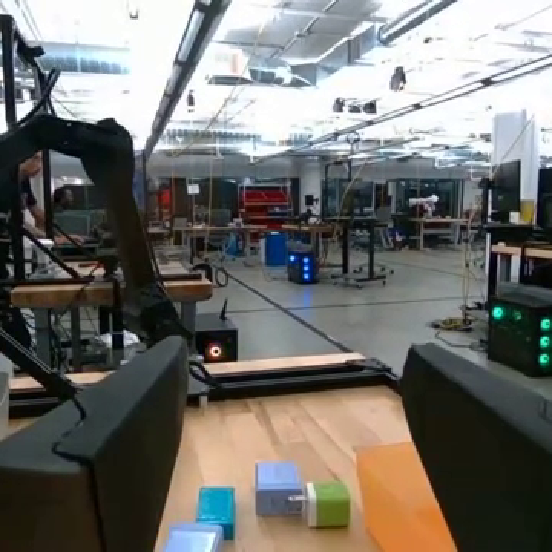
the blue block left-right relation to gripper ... left
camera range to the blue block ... 467 millimeters
